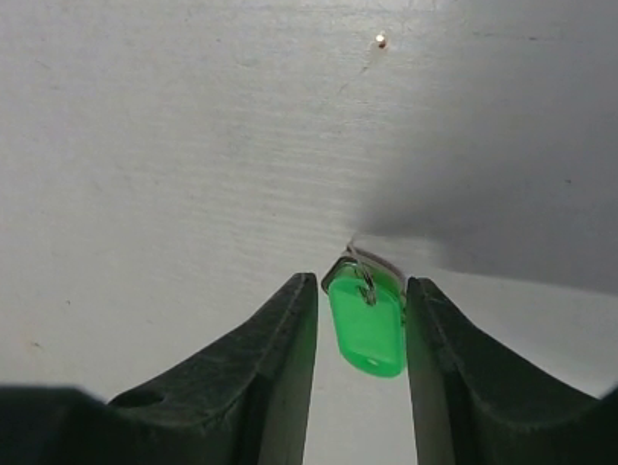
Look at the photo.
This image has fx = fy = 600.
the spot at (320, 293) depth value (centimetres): 18.7
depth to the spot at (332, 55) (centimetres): 12.9
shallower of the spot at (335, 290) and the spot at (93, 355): spot at (335, 290)
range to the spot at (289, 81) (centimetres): 13.9
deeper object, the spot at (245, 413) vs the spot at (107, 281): spot at (107, 281)
